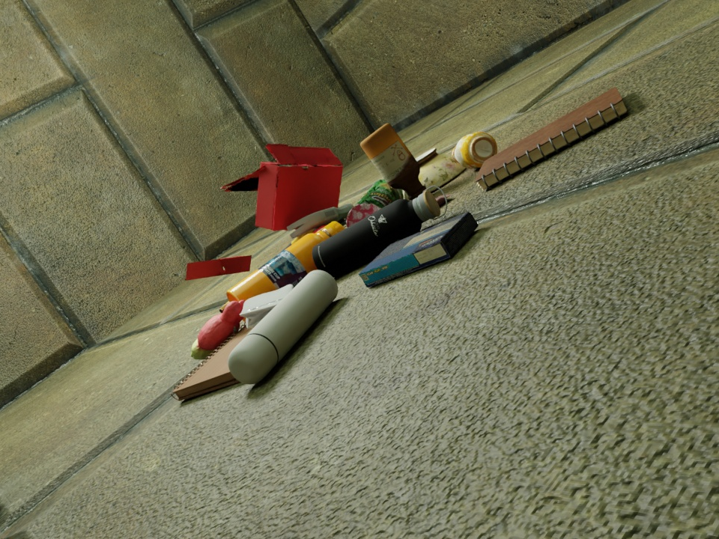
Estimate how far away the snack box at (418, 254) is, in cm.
88.6
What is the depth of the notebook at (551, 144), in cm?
103.9
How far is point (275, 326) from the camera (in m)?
0.864
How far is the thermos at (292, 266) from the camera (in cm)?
118.7
